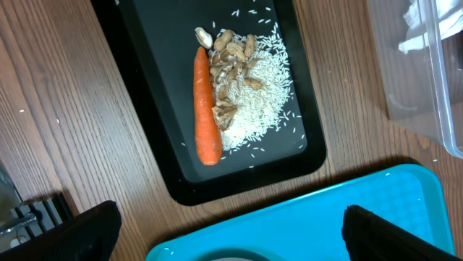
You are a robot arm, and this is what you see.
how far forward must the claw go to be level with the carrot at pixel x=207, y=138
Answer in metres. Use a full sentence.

Ignoring sideways offset, the carrot at pixel x=207, y=138 is ahead of the fingertips along the gripper's pointing direction by 0.17 m.

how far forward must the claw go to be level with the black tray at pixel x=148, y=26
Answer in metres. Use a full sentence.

Ignoring sideways offset, the black tray at pixel x=148, y=26 is ahead of the fingertips along the gripper's pointing direction by 0.22 m.

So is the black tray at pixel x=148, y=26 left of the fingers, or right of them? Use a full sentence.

The lateral correction needed for the black tray at pixel x=148, y=26 is to the left.

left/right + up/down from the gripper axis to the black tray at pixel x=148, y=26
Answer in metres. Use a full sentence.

The sideways and vertical offset from the gripper's axis to the black tray at pixel x=148, y=26 is 0.10 m left and 0.06 m up.

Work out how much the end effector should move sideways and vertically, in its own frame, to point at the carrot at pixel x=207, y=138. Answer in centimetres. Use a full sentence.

The alignment correction needed for the carrot at pixel x=207, y=138 in the gripper's own frame is 3 cm left and 5 cm down.

